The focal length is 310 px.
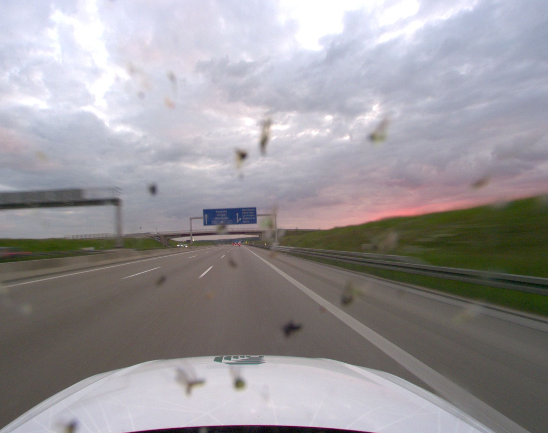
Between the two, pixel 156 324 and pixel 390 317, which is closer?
pixel 156 324

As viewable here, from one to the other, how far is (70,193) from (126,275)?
1872cm

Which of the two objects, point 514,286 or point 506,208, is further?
point 506,208

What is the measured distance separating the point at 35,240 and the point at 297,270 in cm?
5373

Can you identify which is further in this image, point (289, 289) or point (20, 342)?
point (289, 289)

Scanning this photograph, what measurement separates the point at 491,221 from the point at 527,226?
213 cm

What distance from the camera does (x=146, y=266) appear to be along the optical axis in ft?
66.0

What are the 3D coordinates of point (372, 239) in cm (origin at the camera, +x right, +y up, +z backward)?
(722, -177, -2427)

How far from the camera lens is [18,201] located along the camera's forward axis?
1019 inches

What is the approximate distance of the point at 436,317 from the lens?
6.25 meters

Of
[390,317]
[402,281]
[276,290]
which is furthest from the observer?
[402,281]

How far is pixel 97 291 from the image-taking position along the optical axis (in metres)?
9.22

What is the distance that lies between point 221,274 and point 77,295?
685 cm

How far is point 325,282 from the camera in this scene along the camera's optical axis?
11.4 metres

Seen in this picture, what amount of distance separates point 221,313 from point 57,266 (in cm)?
1443

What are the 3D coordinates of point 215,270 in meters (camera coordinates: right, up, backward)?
(-3.41, -3.00, -16.81)

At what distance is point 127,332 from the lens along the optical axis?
16.2 ft

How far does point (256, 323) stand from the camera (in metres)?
5.62

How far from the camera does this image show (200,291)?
30.1 ft

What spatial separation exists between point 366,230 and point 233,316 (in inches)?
960

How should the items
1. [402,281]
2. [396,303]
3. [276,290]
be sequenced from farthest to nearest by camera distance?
[402,281], [276,290], [396,303]

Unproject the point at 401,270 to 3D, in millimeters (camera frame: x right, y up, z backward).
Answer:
(4178, -1851, -10875)

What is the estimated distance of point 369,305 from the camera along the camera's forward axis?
7345 mm
